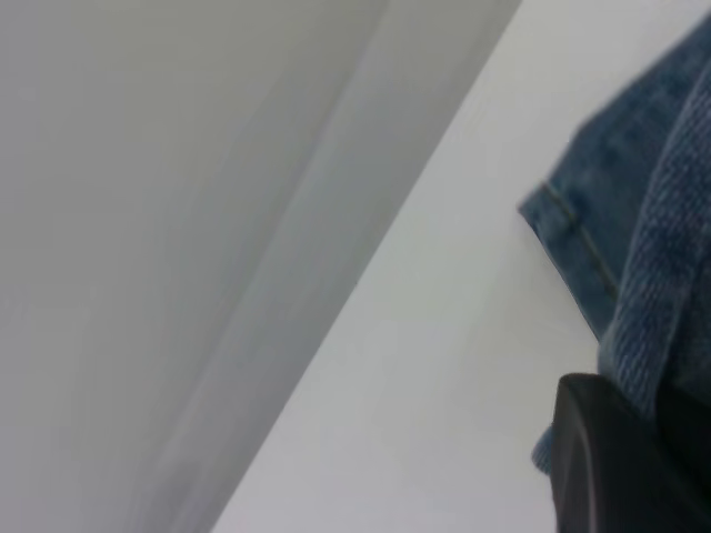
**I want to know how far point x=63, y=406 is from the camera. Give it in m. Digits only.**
0.419

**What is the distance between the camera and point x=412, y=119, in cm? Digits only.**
40.1

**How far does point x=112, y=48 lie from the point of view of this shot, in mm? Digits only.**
311

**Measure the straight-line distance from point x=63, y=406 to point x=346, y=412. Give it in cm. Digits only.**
17.4

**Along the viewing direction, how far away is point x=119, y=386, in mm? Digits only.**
435

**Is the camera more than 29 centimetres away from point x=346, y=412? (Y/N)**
Y

